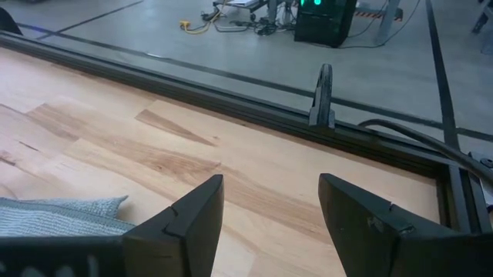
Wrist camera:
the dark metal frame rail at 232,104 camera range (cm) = 27.6
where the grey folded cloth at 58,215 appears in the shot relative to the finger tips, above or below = below
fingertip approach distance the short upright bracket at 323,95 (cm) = 14.2
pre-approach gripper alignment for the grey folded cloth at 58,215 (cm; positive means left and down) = 14.0, 5.3
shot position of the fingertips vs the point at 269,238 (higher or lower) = higher
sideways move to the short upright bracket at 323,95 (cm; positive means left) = -6.2
